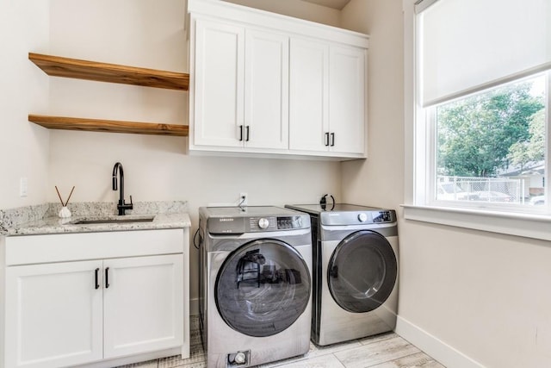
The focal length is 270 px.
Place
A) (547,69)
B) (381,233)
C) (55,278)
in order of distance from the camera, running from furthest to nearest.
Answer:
(381,233) → (55,278) → (547,69)

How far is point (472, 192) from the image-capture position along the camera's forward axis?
1.66m

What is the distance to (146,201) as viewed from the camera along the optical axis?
220 cm

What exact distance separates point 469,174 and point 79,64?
2.60 meters

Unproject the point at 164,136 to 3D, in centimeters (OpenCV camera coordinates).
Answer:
(-93, -39, 224)

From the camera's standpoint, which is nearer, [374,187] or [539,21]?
[539,21]

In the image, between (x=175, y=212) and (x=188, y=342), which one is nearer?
(x=188, y=342)

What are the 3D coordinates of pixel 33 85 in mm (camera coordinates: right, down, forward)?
(-1610, -652, 1791)

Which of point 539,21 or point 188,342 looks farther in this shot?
point 188,342

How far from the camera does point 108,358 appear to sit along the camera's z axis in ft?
5.21

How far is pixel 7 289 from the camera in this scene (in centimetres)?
143

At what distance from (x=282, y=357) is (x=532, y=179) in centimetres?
171

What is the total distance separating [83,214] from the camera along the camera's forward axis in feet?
6.71

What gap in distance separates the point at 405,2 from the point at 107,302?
2.84 m

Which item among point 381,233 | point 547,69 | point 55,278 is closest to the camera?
point 547,69

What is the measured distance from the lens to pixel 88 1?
6.84ft

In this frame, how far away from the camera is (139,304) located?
1.64m

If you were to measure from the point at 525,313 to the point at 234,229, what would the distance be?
5.02 ft

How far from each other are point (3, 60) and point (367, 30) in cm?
259

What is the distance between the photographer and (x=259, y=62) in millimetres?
2049

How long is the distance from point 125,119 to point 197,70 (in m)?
0.75

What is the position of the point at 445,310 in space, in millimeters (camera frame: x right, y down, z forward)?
(1079, 803, 1711)

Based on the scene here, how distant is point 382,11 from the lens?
223 cm
